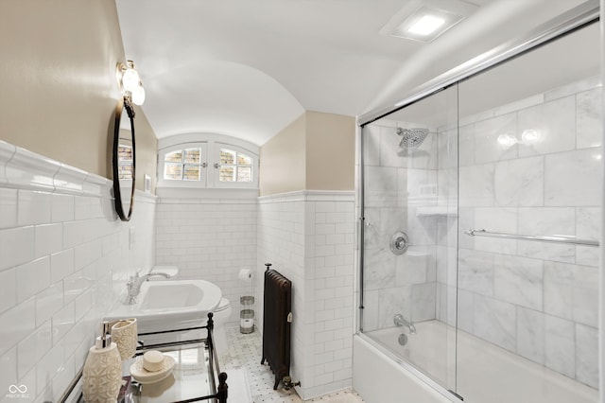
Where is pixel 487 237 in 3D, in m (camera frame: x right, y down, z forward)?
(1.43, 0.28, 2.45)

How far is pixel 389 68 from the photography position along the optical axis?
7.29 ft

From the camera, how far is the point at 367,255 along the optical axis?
2561 millimetres

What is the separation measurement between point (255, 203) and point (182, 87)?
5.87 feet

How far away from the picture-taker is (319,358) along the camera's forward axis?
2406 mm

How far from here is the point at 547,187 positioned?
6.81 ft

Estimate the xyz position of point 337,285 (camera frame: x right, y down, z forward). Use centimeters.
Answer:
(27, 66, 250)

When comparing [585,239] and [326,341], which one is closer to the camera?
[585,239]

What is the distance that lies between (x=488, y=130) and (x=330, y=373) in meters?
2.22

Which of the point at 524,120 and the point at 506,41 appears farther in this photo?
the point at 524,120

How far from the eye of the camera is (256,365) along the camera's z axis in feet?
9.39

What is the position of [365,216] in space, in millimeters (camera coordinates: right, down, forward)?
(512, 119, 2568)

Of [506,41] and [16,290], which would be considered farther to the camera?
[506,41]

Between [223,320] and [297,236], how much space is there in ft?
2.75

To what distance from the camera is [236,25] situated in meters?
1.74

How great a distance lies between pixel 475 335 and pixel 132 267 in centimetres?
256

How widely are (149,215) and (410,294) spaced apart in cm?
249

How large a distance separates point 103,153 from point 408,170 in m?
1.98

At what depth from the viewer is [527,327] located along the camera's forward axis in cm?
217

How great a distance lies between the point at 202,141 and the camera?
3.78 meters

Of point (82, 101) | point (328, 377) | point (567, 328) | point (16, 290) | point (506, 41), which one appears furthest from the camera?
point (328, 377)

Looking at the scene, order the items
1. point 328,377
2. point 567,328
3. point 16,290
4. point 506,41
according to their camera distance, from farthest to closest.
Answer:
point 328,377 → point 567,328 → point 506,41 → point 16,290

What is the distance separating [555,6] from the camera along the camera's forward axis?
4.67 feet
